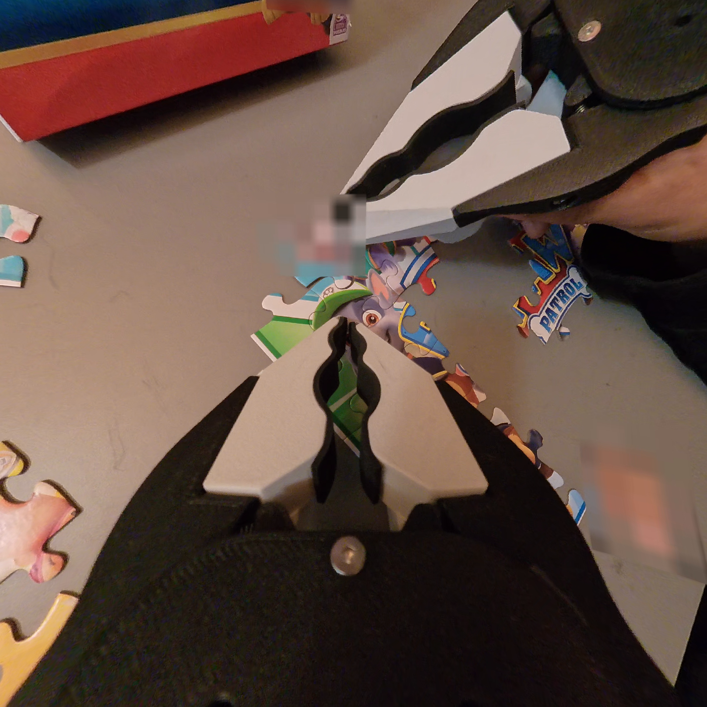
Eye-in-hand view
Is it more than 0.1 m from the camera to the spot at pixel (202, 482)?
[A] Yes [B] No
B
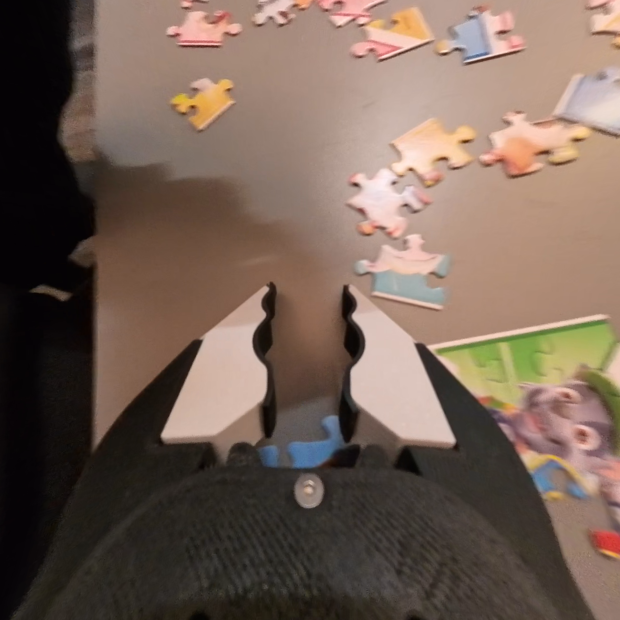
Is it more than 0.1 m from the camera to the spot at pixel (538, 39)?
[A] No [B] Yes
B
